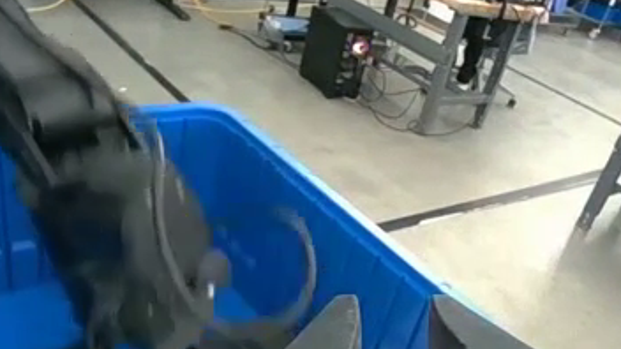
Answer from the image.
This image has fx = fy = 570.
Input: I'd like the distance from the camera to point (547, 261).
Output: approximately 2.59 metres
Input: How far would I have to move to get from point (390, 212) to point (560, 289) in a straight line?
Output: approximately 0.83 metres
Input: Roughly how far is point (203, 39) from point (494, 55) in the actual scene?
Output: approximately 2.01 metres
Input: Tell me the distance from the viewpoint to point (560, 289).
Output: approximately 2.41 metres
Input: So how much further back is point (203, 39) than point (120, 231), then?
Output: approximately 3.86 metres
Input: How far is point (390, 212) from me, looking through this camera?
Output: approximately 2.68 metres
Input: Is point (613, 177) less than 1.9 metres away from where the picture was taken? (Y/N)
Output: N
